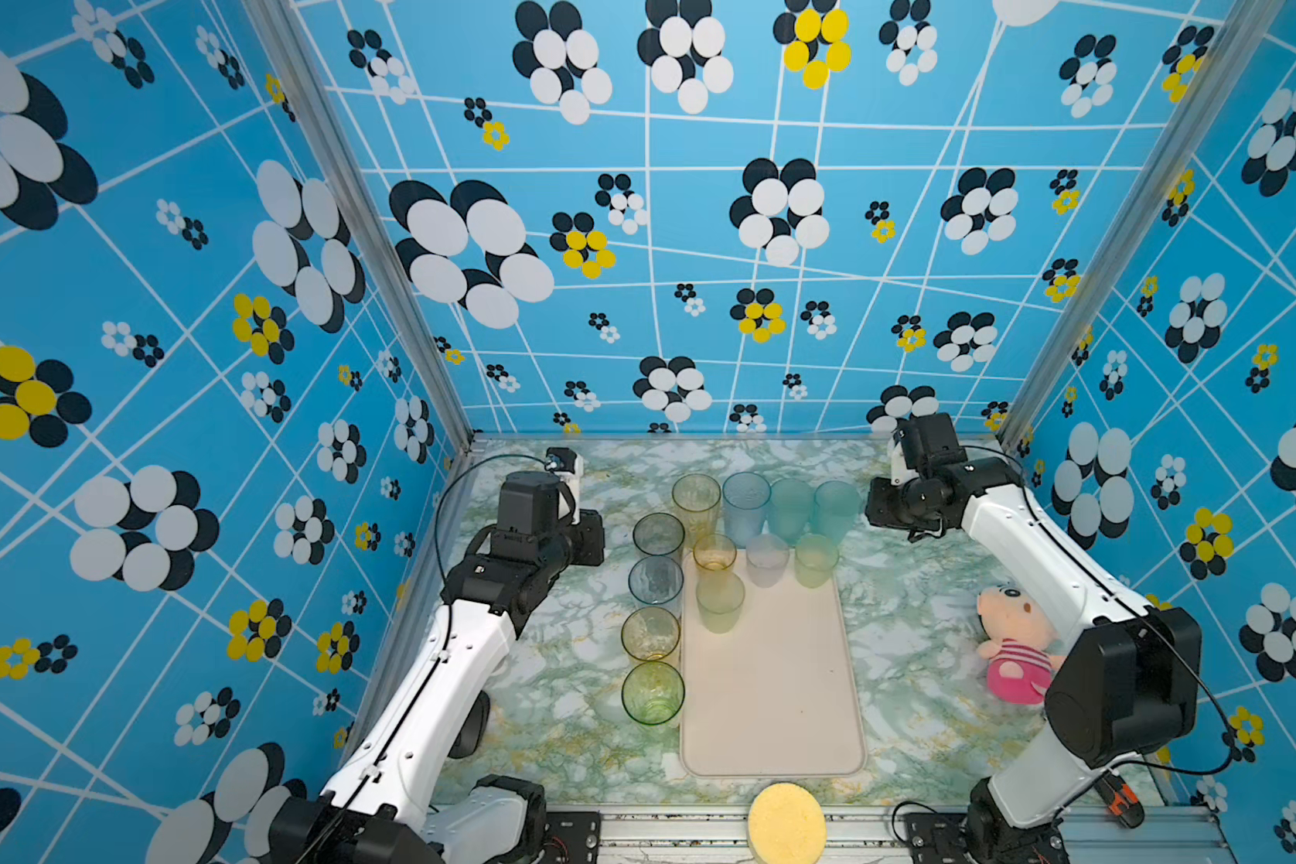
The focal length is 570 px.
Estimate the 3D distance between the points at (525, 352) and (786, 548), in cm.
62.0
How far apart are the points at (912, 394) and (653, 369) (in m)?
0.54
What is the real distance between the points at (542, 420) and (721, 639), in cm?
62.6
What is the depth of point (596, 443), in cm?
122.0
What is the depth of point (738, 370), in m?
1.15
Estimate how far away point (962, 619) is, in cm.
96.5
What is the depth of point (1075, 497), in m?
1.06
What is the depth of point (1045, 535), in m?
0.54
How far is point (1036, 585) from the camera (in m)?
0.53
